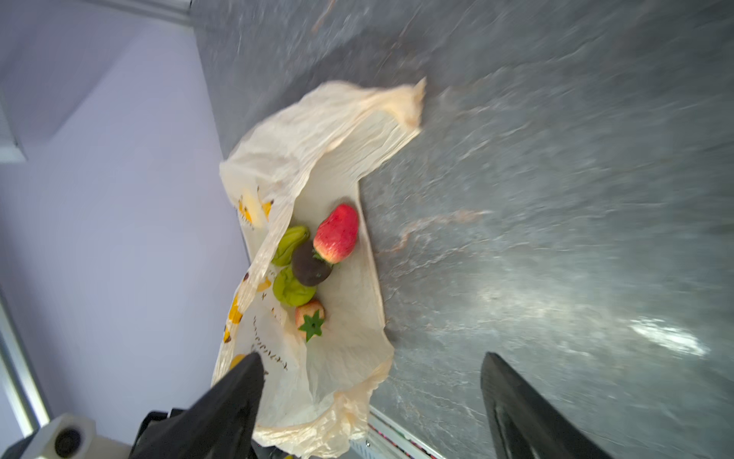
Prompt: What is the depth separation between point (582, 266) and point (145, 406), the farther of the two? Report lengths in millimetres. Leave out the unit.
Response: 373

Prompt: I'd like the distance from the camera to point (143, 72). Report lengths in millimetres. Leave out the unit.
Response: 545

Prompt: What's the depth to point (637, 184)? Report lengths in millimetres. Leave out the unit.
Response: 159

Prompt: I'm trying to figure out if point (211, 273) or point (159, 442) is closer to the camera. Which?
Response: point (159, 442)

Prompt: Work out how far point (124, 193) is from the camera's viewpoint. Report lengths in millimetres. Leave out the unit.
Response: 528

